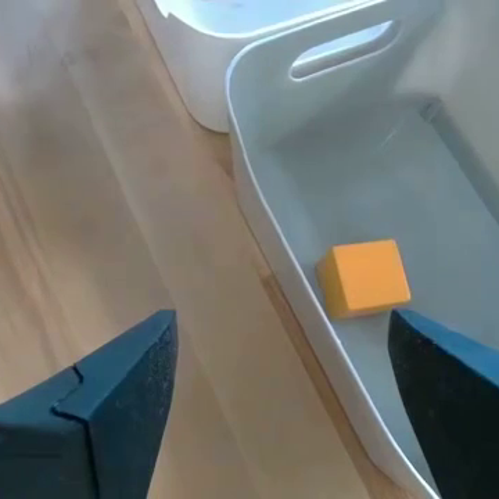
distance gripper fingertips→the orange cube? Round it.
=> 0.10 m.
